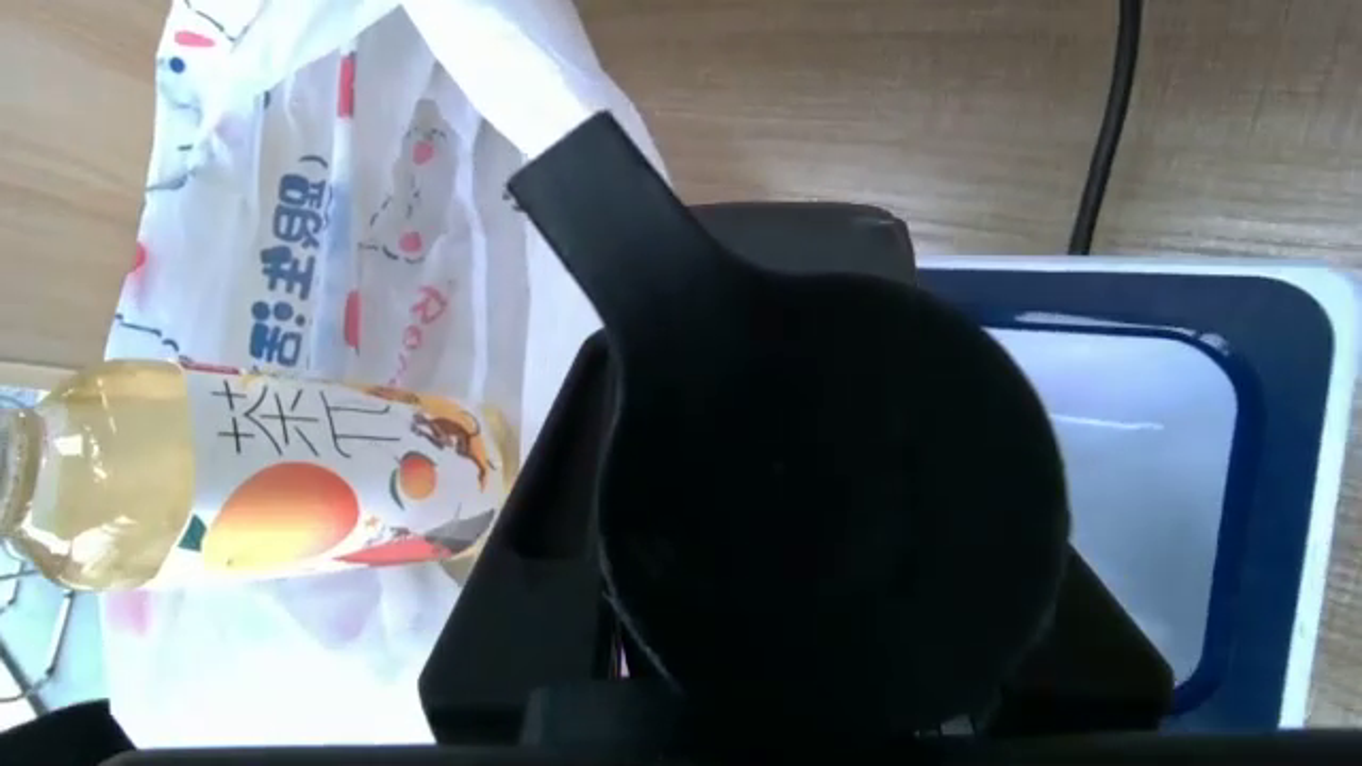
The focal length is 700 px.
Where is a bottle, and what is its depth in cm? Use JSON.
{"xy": [196, 475], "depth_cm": 19.3}
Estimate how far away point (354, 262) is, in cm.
33.2
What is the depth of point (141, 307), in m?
0.278
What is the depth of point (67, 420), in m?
0.184
